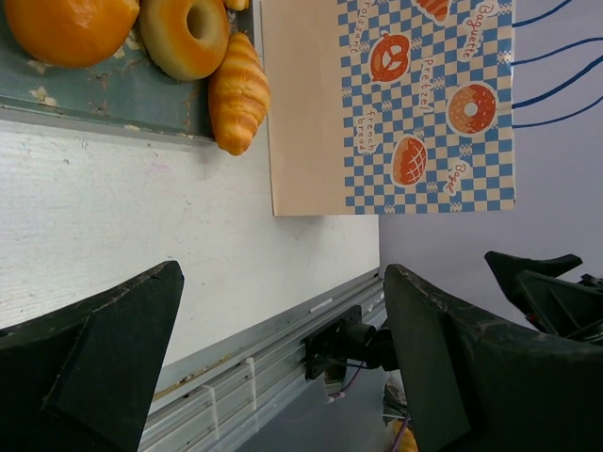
If a scanner moves across this frame left to right, which of the donut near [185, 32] or the orange pastry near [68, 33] gets scanned earlier? the orange pastry
If the orange pastry and the donut are sorted by x with reverse=True, which ends up last, the orange pastry or the donut? the orange pastry
Which vertical edge of the picture, right or left, is nearest to the tray near [124, 91]? left
